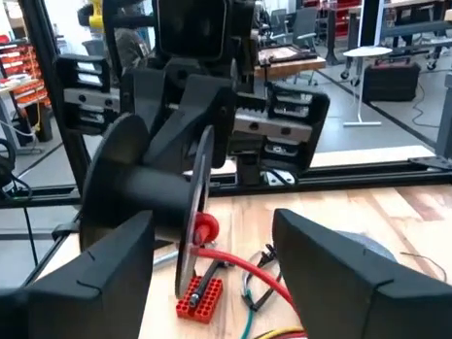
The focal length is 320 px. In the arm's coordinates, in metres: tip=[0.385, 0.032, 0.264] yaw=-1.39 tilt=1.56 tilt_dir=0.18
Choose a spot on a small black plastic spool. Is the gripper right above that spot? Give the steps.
Small black plastic spool: pixel (141, 188)
Going straight down, the gripper lands: below the picture
Error right in the picture ~ -0.027 m
Error up in the picture ~ 0.020 m
Picture right, in the arm's axes = (cos(yaw), sin(yaw)) = (cos(-1.39), sin(-1.39)) = (0.180, -0.984)
Picture up, in the arm's axes = (-sin(yaw), cos(yaw)) = (0.984, 0.180)
Move = error right * picture right + error up * picture up = -0.027 * (0.180, -0.984) + 0.020 * (0.984, 0.180) = (0.015, 0.030) m
Target = tip + move = (0.385, 0.032) + (0.015, 0.030) = (0.400, 0.062) m
Length of the move = sqrt(0.015**2 + 0.030**2) = 0.034 m
Lined up (within 0.02 m)? 0.034 >= 0.02, so no
